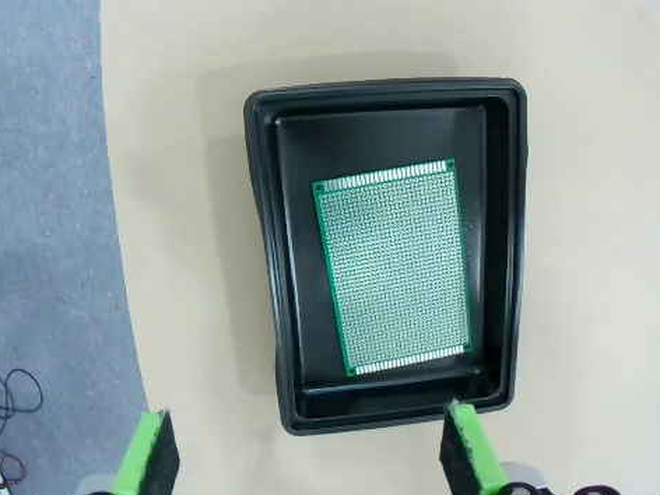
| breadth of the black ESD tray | 13 centimetres |
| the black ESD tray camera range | 26 centimetres |
